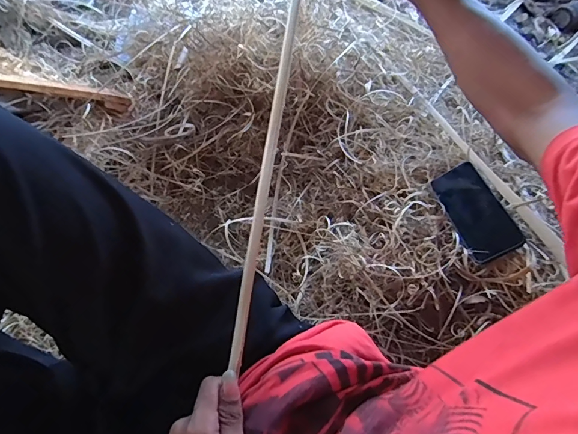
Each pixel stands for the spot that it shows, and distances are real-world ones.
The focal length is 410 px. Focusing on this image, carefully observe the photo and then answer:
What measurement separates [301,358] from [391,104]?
58.6 cm

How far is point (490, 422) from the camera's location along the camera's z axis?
0.244 m

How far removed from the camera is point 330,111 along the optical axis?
32.51 inches

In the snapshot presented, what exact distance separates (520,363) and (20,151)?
1.208 ft

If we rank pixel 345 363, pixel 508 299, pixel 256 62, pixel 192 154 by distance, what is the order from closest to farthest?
pixel 345 363, pixel 508 299, pixel 256 62, pixel 192 154

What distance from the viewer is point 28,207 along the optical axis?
0.282 meters

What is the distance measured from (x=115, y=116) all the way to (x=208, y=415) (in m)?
0.699

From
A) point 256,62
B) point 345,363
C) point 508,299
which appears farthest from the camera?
point 256,62

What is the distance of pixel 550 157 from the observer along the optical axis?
1.147ft

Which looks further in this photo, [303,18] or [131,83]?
[131,83]

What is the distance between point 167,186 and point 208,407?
60.4 centimetres

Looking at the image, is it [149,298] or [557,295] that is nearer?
[557,295]

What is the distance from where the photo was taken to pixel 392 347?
661 mm

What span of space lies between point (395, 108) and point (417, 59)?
21.7cm

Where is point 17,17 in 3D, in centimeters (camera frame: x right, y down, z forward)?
(-66.7, -49.0, 99.5)

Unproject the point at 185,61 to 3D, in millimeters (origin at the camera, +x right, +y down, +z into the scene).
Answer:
(-223, -334, 871)

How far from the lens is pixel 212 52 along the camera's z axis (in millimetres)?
853

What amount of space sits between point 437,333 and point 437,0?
1.576 ft

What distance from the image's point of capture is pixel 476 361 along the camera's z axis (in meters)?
0.316

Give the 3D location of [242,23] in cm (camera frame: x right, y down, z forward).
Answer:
(-9.5, -39.4, 82.6)

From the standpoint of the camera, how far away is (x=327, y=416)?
0.362 metres

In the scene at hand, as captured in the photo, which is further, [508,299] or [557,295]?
[508,299]

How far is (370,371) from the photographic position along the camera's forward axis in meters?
0.394
